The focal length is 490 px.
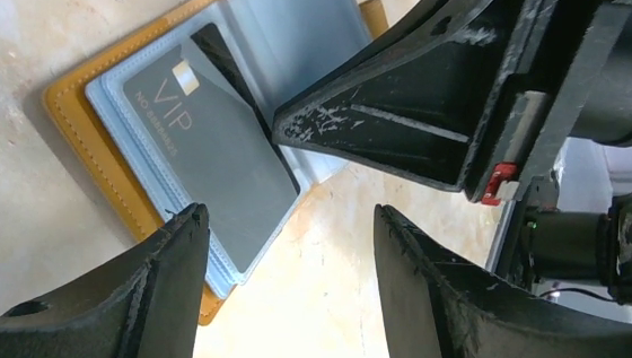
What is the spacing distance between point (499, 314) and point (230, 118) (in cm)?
13.8

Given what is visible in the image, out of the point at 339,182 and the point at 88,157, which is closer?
the point at 88,157

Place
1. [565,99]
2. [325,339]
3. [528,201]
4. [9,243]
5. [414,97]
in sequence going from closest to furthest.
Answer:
1. [9,243]
2. [565,99]
3. [414,97]
4. [325,339]
5. [528,201]

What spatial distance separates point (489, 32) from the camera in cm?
16.8

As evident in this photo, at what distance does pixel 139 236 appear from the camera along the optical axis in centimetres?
16.6

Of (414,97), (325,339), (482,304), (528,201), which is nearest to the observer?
(482,304)

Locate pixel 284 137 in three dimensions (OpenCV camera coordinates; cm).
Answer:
(-1.3, -1.8, 20.5)

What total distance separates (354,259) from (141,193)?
139 mm

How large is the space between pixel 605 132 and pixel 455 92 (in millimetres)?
59

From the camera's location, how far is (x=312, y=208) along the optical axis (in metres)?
0.243

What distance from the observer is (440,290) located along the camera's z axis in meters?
0.087

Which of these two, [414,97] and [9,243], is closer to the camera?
[9,243]

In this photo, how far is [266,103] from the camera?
0.681ft

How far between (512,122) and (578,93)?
0.022 meters

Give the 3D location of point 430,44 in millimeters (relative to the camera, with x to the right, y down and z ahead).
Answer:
(40, -48, 172)

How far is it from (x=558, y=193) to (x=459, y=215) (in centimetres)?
20.4

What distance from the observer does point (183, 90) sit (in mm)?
171

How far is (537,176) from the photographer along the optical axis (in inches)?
7.24

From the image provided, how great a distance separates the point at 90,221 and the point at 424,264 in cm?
11.2

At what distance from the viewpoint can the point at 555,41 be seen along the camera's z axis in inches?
6.56

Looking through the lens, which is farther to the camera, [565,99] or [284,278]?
[284,278]

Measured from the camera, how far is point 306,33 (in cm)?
22.3

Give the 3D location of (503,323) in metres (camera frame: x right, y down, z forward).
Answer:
(0.024, 0.019, 0.066)
